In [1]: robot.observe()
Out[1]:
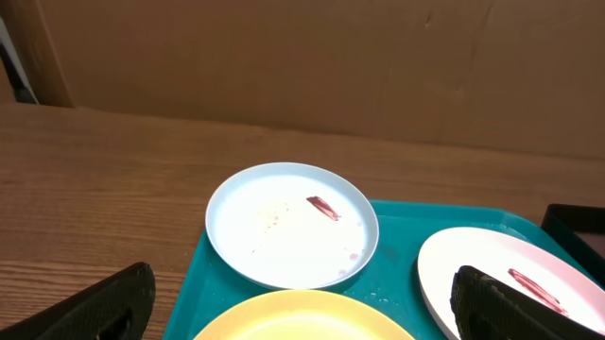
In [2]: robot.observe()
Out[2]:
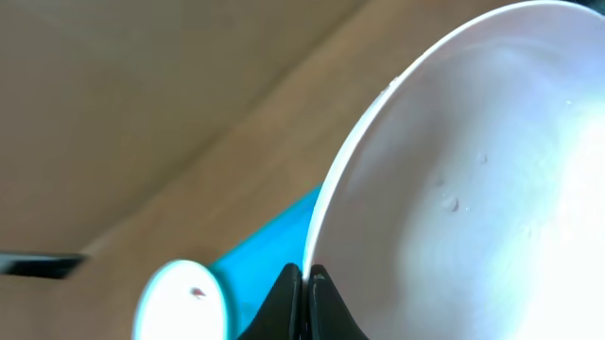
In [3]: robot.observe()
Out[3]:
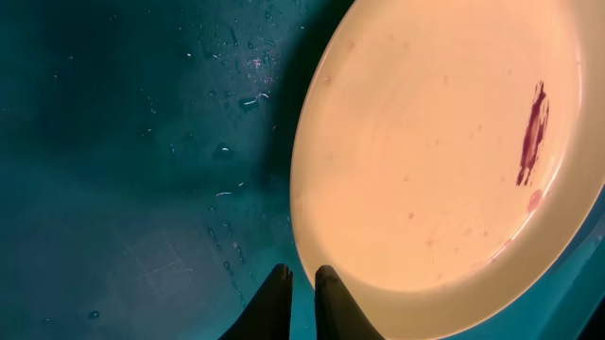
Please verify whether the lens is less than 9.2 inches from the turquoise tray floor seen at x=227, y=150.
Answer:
Yes
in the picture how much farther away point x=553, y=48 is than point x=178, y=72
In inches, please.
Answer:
~1.8 inches
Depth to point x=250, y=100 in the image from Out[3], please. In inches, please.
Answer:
~4.3 inches
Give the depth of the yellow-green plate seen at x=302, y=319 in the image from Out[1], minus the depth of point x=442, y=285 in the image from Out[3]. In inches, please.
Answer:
3.1 inches
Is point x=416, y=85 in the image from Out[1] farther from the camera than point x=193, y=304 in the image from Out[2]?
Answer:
Yes
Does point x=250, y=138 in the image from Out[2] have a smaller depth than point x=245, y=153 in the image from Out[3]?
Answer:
No
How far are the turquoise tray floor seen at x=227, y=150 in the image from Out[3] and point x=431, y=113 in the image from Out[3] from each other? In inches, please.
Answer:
~3.5 inches
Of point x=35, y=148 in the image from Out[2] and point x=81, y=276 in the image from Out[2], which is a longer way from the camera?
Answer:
Point x=81, y=276 in the image from Out[2]
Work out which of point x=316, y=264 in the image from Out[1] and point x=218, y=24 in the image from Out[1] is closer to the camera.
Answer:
Point x=316, y=264 in the image from Out[1]
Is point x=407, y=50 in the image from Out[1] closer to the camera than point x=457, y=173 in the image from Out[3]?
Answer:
No
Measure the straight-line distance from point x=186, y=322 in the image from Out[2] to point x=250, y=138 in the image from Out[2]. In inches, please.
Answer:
~11.9 inches
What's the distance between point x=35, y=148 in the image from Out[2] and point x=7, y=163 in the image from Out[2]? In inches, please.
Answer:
~2.2 inches
